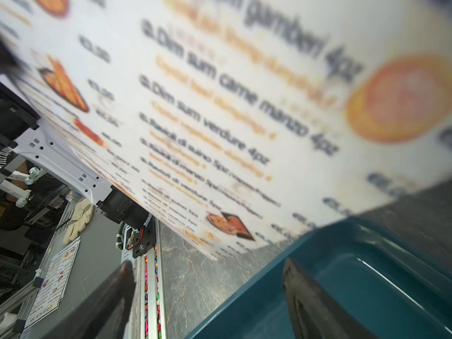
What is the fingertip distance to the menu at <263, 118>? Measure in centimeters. 7.8 cm
